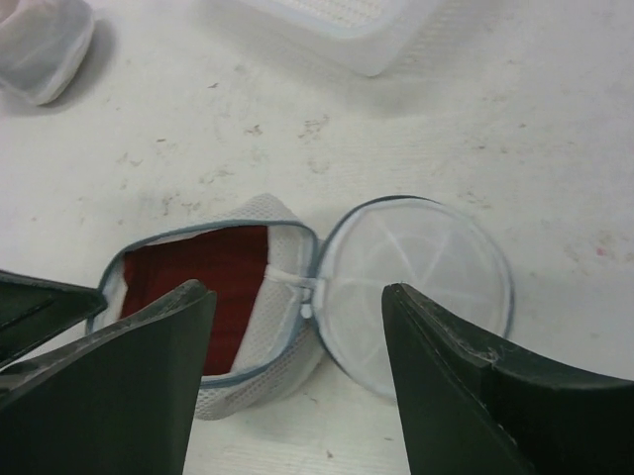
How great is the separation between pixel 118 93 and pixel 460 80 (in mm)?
432

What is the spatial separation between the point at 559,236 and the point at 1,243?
24.68 inches

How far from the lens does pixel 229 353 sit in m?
0.301

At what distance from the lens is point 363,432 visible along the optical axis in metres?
0.349

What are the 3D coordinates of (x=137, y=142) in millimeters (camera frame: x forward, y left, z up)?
(524, 223, 117)

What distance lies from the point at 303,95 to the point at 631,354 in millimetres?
382

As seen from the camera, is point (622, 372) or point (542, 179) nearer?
point (622, 372)

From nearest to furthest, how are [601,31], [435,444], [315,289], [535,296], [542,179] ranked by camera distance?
[435,444], [315,289], [535,296], [542,179], [601,31]

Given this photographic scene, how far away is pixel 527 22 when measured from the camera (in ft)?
1.427

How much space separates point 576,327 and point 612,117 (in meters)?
0.190

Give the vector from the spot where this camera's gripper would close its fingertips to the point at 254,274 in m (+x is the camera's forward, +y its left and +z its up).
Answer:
(0.169, 0.039, -0.009)

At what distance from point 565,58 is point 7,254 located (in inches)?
26.05

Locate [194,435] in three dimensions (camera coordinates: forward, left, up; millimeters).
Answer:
(383, 111, -179)

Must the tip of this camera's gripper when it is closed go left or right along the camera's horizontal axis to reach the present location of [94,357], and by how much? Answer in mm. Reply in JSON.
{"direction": "left", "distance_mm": 34}

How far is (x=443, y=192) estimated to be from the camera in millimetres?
399

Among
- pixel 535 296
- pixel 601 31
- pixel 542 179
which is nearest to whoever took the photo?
pixel 535 296

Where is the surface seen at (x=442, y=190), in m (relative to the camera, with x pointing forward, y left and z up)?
(0.400, -0.115, 0.043)

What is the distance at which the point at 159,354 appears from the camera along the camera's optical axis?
9.4 centimetres

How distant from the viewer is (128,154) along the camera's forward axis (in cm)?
52.2

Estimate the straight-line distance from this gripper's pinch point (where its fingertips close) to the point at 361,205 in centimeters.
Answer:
24.0

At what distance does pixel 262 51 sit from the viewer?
0.518 m

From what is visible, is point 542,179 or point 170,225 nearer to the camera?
point 542,179

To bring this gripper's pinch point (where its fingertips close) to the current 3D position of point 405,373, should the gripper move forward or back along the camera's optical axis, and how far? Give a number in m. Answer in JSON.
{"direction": "back", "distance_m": 0.033}

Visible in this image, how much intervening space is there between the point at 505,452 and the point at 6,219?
2.129 feet

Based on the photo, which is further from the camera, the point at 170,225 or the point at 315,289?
the point at 170,225

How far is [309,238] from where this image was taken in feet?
1.041

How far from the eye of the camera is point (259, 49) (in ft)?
1.707
